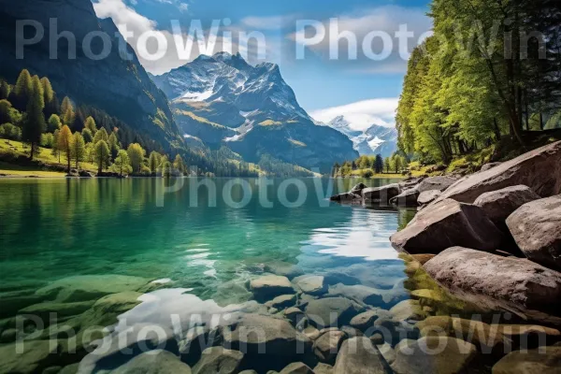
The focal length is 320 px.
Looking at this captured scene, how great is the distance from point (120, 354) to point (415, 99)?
5804 centimetres

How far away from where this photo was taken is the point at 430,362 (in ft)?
18.2

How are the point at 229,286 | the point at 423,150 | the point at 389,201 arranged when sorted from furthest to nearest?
the point at 423,150
the point at 389,201
the point at 229,286

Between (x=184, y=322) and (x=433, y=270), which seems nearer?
(x=184, y=322)

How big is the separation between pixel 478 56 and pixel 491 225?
68.1 feet

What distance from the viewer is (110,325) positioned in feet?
23.4

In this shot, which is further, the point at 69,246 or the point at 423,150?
the point at 423,150

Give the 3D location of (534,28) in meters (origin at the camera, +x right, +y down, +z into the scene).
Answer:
(20.12, -12.56, 25.00)

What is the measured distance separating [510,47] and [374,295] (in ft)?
87.2

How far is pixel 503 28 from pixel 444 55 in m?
9.80

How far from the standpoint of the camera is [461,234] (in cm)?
1224

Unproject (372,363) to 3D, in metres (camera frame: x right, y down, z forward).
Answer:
(1.64, 3.14, 5.62)

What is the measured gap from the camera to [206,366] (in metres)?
5.60

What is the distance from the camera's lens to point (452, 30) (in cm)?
3173

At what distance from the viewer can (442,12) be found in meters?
33.7

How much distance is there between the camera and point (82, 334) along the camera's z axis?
663 centimetres

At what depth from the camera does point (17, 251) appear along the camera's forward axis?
1368cm

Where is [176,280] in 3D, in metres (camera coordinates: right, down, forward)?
(-3.48, 3.13, 10.52)

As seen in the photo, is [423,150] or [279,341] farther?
[423,150]

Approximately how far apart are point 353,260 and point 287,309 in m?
6.00

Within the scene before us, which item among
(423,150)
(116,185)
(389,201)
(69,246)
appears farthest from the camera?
(116,185)

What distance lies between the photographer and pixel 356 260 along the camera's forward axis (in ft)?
43.9

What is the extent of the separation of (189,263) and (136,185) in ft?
243
